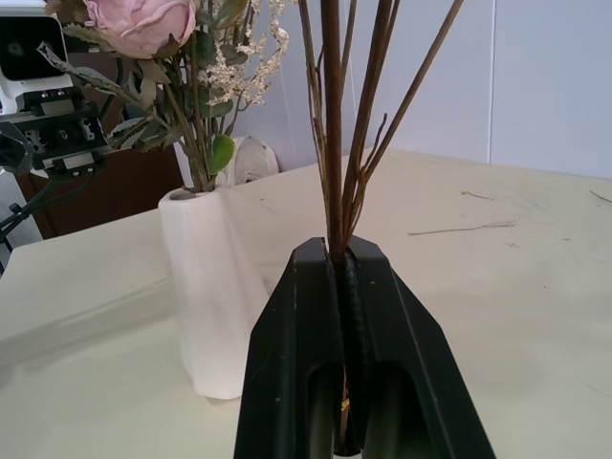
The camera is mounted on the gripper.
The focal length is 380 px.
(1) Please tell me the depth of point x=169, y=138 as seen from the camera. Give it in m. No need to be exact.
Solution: 0.21 m
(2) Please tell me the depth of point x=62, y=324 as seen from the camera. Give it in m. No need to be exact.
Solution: 0.39 m
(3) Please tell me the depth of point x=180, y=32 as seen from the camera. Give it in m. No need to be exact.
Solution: 0.17 m
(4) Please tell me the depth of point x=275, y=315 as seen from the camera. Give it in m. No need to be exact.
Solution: 0.07 m
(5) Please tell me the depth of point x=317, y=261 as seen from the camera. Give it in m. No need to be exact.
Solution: 0.08 m
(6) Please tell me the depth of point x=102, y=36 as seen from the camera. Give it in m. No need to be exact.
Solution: 0.17 m
